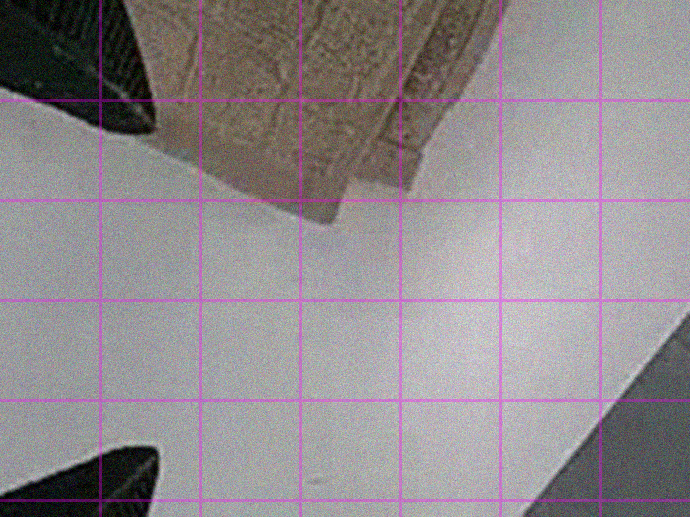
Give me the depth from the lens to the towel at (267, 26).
The camera is 0.234 m from the towel at (267, 26).

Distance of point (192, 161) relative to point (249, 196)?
Around 0.020 m, point to point.

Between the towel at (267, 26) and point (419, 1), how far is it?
0.046 m

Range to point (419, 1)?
It's 0.236 m away.

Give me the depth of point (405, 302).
0.295 m.

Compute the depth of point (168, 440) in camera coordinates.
Point (168, 440) sits about 0.312 m away.

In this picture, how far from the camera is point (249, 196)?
About 0.255 m.

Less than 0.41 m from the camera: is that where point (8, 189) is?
Yes.

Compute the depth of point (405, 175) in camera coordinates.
0.262 m from the camera.

